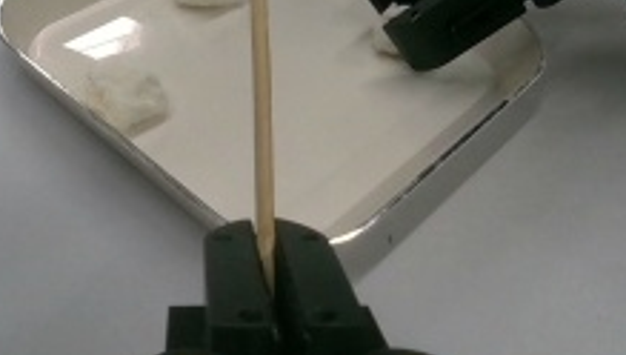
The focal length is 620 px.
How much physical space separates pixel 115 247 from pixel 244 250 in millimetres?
85

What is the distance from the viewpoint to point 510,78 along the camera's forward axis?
243 mm

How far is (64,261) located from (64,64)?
0.083 metres

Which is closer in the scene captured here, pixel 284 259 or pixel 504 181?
pixel 284 259

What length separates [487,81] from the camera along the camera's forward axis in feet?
0.807

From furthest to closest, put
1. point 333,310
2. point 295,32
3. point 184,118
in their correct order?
point 295,32 → point 184,118 → point 333,310

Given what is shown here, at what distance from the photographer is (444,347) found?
168mm

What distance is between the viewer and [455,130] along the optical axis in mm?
225

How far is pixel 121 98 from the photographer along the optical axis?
188 mm

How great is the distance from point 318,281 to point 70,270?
0.327ft

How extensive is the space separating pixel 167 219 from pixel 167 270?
18 mm

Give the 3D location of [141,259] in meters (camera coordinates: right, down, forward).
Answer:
(-0.048, 0.022, 0.166)

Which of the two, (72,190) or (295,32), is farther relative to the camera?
(295,32)

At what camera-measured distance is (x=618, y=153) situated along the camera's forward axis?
23.6 centimetres

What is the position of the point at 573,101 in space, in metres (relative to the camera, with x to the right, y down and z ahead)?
(0.093, -0.027, 0.252)

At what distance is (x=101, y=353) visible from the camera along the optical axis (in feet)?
0.476

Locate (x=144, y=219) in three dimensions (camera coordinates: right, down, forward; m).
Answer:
(-0.049, 0.012, 0.175)

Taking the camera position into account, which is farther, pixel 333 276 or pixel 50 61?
pixel 50 61

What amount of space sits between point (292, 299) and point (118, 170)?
4.70 inches

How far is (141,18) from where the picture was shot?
235mm

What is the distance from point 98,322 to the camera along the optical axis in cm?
15.0

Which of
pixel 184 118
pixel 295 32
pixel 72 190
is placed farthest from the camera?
pixel 295 32

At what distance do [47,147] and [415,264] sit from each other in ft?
0.386
